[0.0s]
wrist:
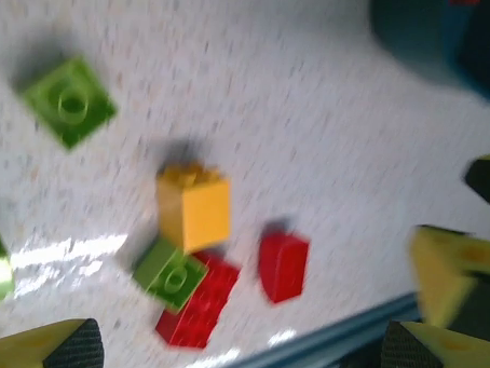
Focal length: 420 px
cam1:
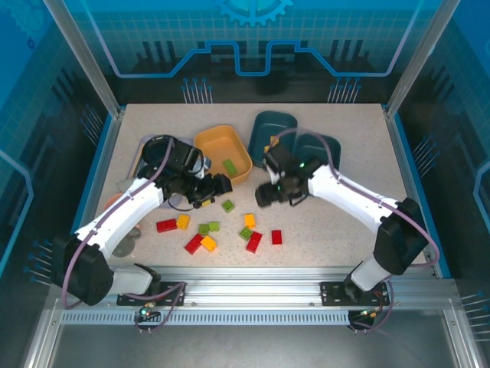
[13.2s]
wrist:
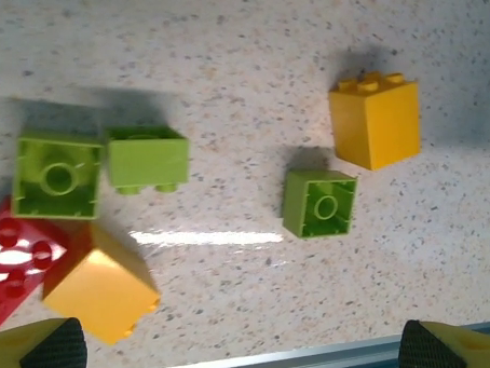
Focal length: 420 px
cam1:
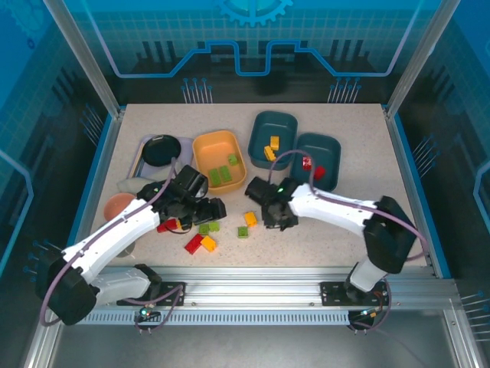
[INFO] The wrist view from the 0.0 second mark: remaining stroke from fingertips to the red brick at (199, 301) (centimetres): 14.0
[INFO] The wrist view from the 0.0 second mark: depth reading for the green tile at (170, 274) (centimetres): 24.7
